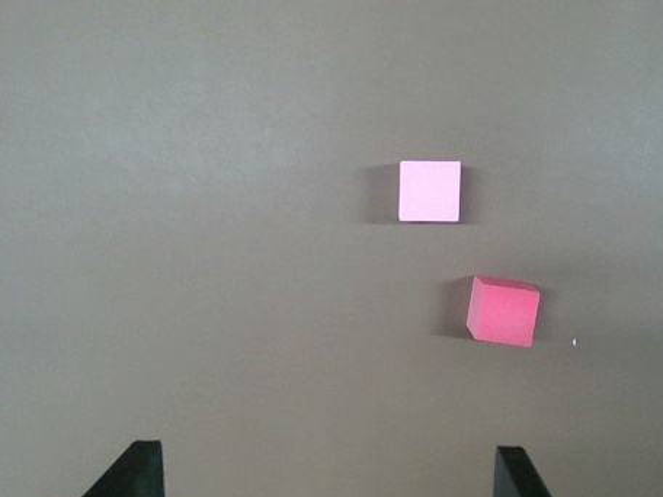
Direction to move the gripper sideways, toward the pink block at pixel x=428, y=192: right.
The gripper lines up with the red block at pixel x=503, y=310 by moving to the right.
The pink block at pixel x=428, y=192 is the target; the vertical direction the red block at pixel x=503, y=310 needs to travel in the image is up.
